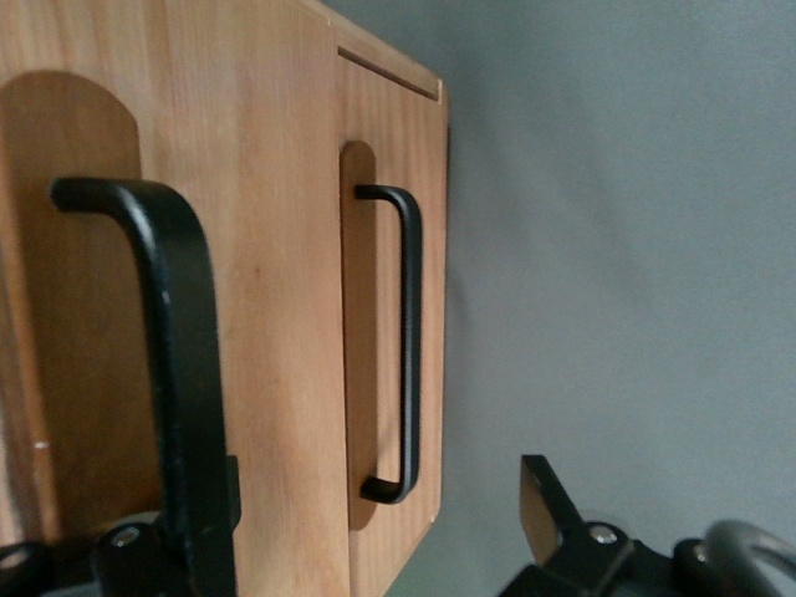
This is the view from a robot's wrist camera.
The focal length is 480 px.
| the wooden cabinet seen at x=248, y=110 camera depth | 15.7 centimetres |
